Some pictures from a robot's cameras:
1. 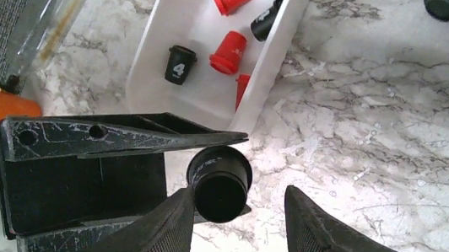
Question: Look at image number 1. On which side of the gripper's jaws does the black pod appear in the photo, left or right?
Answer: right

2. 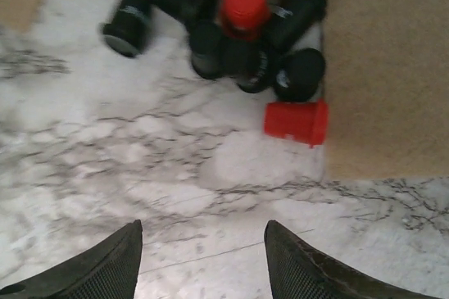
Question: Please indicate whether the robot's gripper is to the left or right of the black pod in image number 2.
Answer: right

